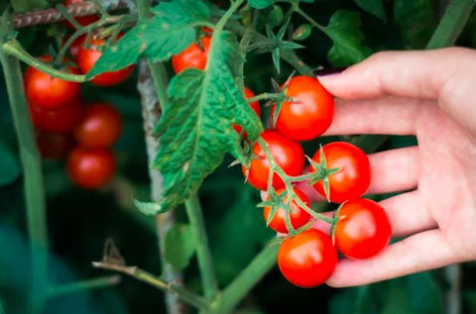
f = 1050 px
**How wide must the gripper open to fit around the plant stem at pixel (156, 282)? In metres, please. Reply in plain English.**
The estimated width of the plant stem at pixel (156, 282) is 0.005 meters.

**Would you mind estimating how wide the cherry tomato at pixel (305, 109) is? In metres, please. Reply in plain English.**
The span of the cherry tomato at pixel (305, 109) from edge to edge is 0.028 meters.

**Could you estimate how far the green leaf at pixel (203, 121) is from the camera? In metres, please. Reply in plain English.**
Measured from the camera, the green leaf at pixel (203, 121) is 0.418 meters away.

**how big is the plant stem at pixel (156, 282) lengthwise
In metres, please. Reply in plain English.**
The estimate for the length of the plant stem at pixel (156, 282) is 0.060 meters.

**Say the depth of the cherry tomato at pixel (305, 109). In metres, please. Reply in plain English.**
The distance from the camera to the cherry tomato at pixel (305, 109) is 0.454 meters.

